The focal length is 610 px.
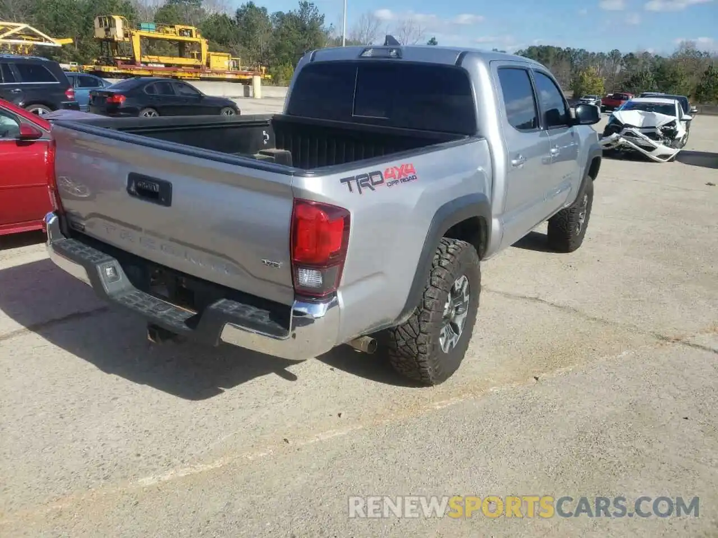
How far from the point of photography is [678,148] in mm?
16625

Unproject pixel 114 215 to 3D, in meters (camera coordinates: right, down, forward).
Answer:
(-1.33, -0.29, 3.34)

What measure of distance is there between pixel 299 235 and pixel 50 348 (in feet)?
7.99

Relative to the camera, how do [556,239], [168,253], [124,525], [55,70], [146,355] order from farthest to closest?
[55,70] → [556,239] → [146,355] → [168,253] → [124,525]

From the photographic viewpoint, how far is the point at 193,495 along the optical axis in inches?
109

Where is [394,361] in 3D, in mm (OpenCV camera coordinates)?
(207, 546, 3623)

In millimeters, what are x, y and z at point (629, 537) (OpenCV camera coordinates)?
(1181, 1173, 2676)

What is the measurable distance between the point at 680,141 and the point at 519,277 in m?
13.5

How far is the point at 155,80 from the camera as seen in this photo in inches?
688

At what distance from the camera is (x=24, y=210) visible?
5805 mm

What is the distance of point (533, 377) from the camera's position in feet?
13.2

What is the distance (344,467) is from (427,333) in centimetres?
88

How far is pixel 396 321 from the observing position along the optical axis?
10.6 ft

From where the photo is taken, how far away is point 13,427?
10.5 ft

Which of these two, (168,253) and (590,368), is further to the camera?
(590,368)

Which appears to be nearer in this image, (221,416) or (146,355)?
(221,416)

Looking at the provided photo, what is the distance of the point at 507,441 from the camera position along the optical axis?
3.29 m

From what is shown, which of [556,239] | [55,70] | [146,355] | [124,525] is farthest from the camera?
[55,70]

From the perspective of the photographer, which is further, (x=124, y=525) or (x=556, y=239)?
(x=556, y=239)

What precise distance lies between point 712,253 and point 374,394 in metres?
5.48

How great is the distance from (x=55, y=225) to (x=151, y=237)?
0.95 m

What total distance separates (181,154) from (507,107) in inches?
95.5

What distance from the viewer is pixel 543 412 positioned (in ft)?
11.8
